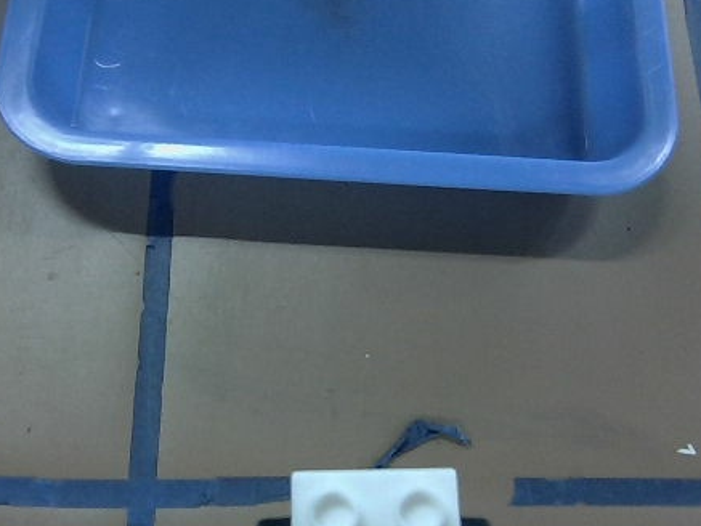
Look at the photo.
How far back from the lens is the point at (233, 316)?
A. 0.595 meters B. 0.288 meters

B

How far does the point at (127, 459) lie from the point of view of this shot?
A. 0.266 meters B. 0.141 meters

A

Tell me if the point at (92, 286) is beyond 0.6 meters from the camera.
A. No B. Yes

A

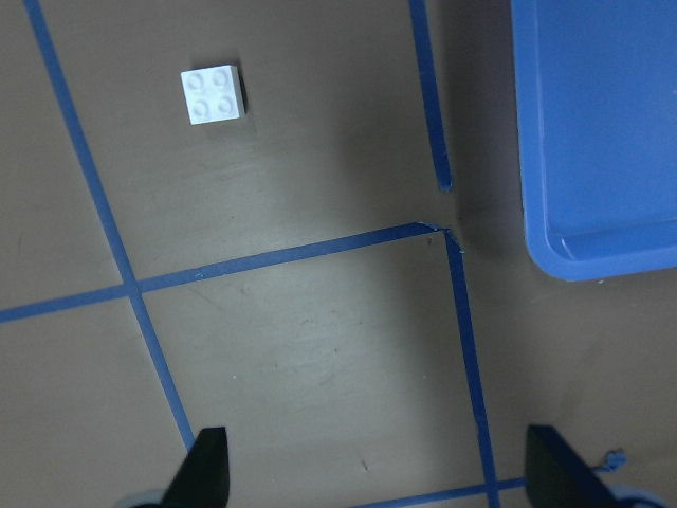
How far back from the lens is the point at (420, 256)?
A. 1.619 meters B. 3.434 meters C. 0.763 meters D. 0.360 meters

D

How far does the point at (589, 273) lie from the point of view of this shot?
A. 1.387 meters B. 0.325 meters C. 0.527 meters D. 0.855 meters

B

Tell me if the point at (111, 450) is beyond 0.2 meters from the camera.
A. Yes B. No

A

